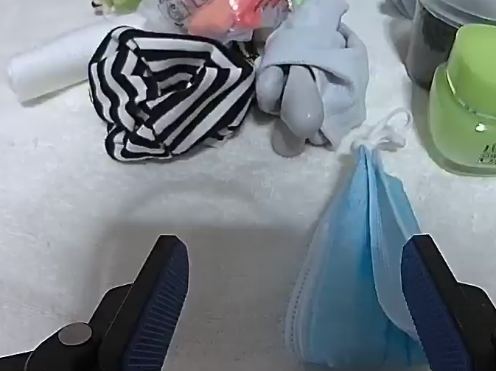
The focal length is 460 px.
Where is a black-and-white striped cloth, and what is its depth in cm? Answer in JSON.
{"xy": [164, 93], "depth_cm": 19.6}
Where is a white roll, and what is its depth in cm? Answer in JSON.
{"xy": [57, 63], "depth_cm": 21.6}
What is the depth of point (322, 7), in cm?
21.8
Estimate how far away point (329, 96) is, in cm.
19.7
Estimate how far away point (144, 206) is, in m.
0.19
